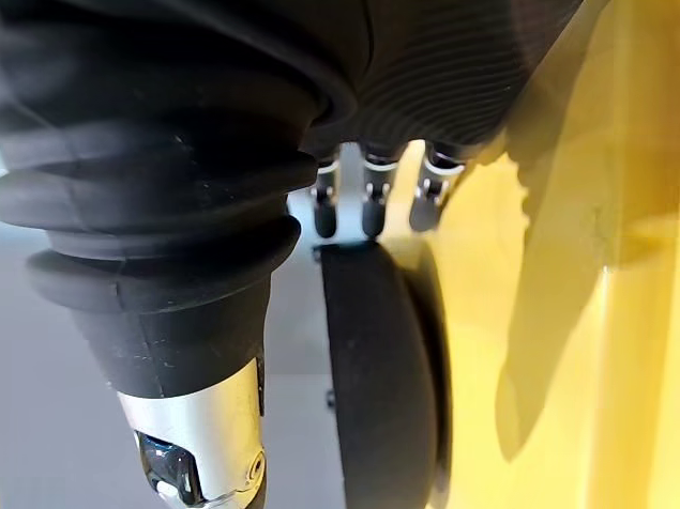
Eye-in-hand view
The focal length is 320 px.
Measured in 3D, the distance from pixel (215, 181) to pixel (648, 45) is 10.1 cm.
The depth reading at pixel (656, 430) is 8.1 cm.
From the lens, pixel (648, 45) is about 7.5 cm away.
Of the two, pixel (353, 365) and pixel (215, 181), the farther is pixel (353, 365).
